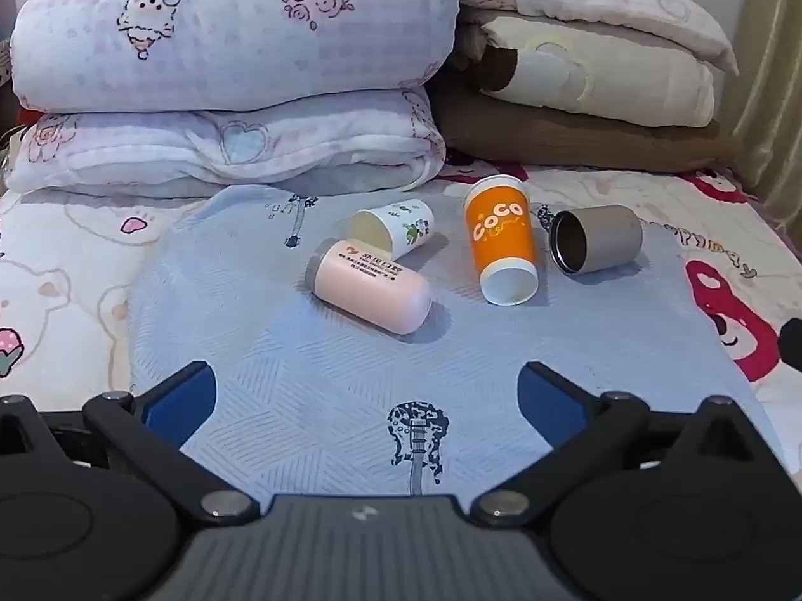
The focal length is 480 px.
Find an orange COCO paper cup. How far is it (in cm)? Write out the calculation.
Location: (499, 220)
Edge pixels: (470, 245), (532, 236)
Size in the image = √((532 − 470)² + (245 − 236)²) = 63 px
Physical size ≈ 6.8 cm
Distance = focal length × physical size ÷ size in the image = 480 × 6.8 ÷ 63 = 51.8 cm
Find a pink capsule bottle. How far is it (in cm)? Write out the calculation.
Location: (347, 274)
Edge pixels: (311, 258), (428, 312)
Size in the image = √((428 − 311)² + (312 − 258)²) = 129 px
Physical size ≈ 12.2 cm
Distance = focal length × physical size ÷ size in the image = 480 × 12.2 ÷ 129 = 45.4 cm
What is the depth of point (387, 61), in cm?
57.4
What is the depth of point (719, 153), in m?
0.753
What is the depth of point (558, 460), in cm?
7.0
